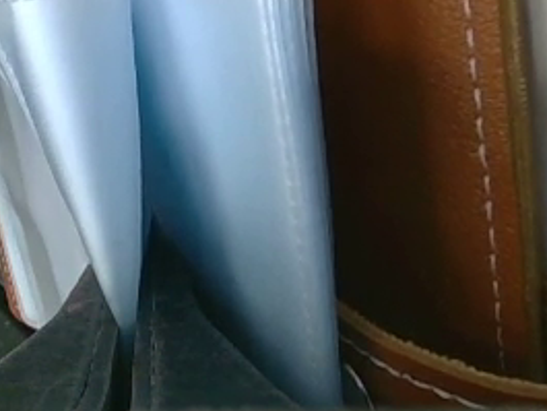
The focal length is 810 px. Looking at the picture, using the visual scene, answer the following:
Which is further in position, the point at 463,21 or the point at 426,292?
the point at 426,292

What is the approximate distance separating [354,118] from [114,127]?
3.0 centimetres

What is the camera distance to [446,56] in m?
0.079

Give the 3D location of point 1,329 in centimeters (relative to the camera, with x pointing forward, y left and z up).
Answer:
(28.9, 9.9, -4.5)

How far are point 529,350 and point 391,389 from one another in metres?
0.015

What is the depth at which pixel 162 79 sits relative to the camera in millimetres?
101

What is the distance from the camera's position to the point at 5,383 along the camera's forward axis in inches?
3.26

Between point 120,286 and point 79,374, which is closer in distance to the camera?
point 79,374

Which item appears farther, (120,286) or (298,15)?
(120,286)

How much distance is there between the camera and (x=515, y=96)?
0.254ft

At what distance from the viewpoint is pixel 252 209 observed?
3.74 inches

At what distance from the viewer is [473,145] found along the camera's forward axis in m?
0.082

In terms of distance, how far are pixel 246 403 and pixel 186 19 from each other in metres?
0.043

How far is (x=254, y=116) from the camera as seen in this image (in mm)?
88

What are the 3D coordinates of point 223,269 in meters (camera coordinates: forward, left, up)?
(0.107, 0.007, -0.008)

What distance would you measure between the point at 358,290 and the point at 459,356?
15 millimetres

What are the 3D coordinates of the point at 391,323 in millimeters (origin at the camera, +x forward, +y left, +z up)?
(103, -14, -14)

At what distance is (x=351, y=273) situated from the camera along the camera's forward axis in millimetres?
105

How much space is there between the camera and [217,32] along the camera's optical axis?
87 millimetres

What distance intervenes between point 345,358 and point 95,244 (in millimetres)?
34
